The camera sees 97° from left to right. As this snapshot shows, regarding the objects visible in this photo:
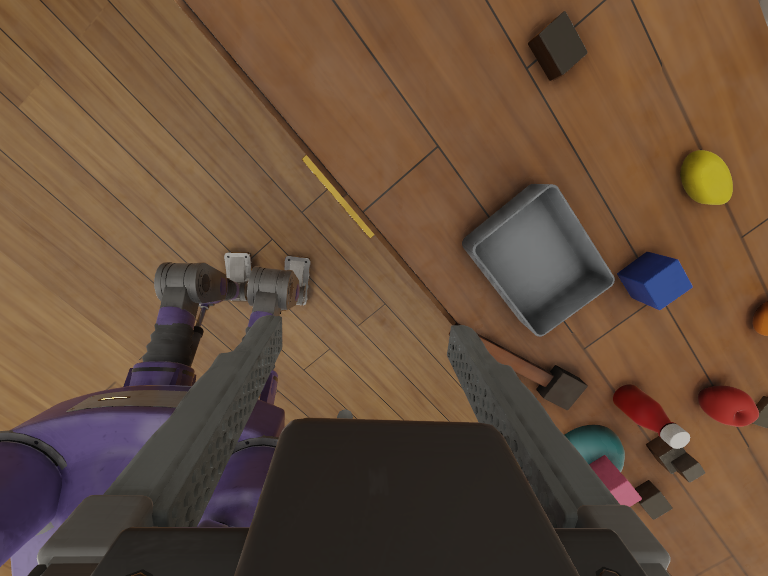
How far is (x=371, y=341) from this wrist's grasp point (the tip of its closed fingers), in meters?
1.178

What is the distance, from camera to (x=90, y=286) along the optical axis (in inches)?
46.81

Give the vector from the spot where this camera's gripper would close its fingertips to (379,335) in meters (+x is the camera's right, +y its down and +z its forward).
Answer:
(-0.009, 0.161, 1.157)

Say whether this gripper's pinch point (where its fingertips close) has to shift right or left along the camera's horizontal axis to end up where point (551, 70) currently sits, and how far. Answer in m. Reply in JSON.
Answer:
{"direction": "right", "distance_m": 0.197}

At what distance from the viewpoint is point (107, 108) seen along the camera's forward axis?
3.377ft

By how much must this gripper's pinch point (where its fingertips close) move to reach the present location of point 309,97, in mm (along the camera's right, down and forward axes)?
(-77, -240, 222)

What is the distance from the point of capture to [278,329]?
0.506ft

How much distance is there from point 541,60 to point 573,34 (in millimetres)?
35

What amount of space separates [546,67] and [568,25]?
0.130 feet

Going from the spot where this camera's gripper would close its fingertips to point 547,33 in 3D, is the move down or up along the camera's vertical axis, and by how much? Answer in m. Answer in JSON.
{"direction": "up", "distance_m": 0.293}

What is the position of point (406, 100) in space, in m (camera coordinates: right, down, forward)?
(0.026, -0.218, 0.397)

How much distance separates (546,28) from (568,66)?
45 millimetres

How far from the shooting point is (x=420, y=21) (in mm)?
374

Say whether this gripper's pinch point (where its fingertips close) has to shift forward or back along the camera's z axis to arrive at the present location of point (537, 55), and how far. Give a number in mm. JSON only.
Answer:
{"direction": "forward", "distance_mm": 219}

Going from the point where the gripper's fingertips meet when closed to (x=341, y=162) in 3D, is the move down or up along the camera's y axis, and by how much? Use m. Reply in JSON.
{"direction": "up", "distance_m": 0.175}

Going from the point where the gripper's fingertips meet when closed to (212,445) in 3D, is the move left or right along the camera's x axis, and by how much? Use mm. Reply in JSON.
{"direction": "left", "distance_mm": 34}

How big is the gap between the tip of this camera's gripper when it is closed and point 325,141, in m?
0.314

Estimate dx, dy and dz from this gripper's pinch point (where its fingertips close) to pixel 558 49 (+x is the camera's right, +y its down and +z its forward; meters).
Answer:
(0.195, -0.279, 0.200)

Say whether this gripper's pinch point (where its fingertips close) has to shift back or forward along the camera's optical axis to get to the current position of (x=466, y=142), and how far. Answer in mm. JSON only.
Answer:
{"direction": "forward", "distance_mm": 248}

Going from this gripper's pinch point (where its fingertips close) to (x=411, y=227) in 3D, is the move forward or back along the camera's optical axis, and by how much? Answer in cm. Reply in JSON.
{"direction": "forward", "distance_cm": 27.6}
